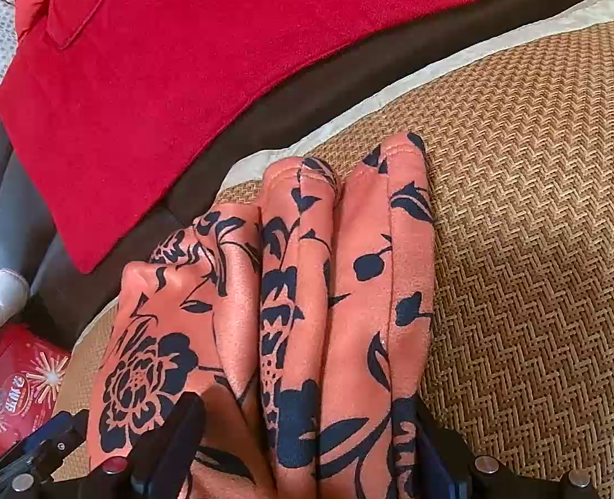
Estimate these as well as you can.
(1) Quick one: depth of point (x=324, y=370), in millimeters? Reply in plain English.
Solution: The z-distance from the camera to point (x=324, y=370) is 121 mm.
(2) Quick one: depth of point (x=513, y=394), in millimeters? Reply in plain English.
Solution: The z-distance from the camera to point (x=513, y=394) is 105 mm.
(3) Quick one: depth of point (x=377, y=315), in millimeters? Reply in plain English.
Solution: The z-distance from the camera to point (x=377, y=315) is 131 mm.
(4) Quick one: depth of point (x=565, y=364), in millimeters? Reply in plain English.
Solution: The z-distance from the camera to point (x=565, y=364) is 97 mm.
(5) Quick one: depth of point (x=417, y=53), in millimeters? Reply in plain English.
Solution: The z-distance from the camera to point (x=417, y=53) is 322 mm.
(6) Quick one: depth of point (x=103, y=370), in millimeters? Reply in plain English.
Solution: The z-distance from the camera to point (x=103, y=370) is 189 mm.
